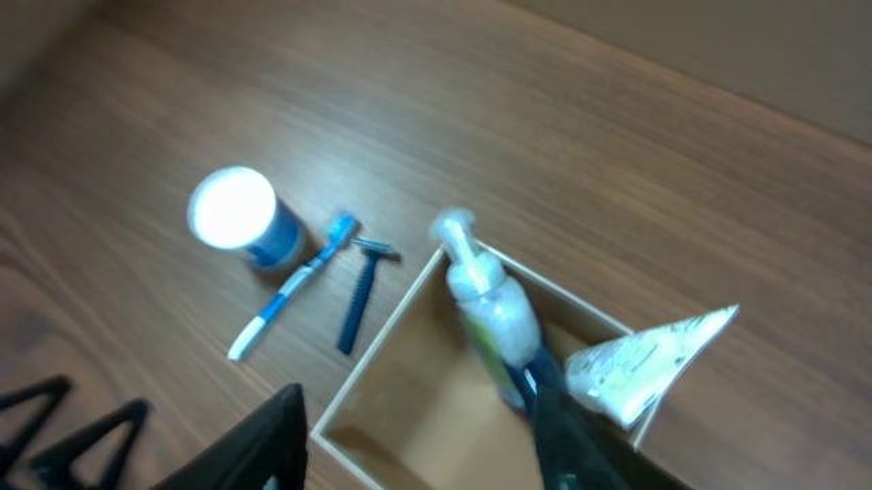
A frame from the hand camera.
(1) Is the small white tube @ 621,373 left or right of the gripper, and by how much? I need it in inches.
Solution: Right 4.2 in
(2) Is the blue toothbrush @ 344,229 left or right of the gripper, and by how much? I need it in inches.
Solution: Left 3.7 in
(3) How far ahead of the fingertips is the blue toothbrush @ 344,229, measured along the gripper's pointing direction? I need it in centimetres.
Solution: 35.1 cm
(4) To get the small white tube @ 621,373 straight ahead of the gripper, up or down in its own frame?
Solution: Down
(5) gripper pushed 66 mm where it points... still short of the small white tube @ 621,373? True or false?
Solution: True
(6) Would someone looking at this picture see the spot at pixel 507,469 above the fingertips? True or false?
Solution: False
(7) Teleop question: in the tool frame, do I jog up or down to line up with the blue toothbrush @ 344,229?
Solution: Down
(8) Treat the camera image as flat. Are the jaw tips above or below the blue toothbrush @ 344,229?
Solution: Below
